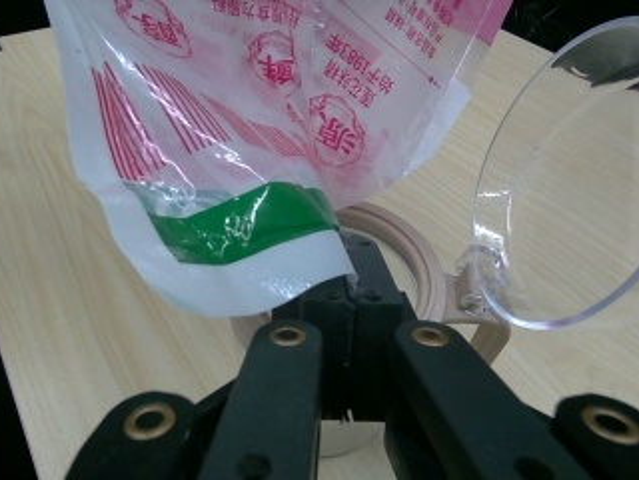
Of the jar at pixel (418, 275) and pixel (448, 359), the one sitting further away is the jar at pixel (418, 275).
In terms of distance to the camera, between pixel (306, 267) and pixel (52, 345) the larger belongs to pixel (52, 345).
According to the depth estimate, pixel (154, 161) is 8.7 centimeters from the camera.
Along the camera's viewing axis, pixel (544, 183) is 14.7 centimeters out.
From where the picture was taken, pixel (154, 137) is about 8.6 centimeters away.
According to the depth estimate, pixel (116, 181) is 8.7 centimeters from the camera.
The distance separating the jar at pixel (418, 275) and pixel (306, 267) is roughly 8.8 centimeters.
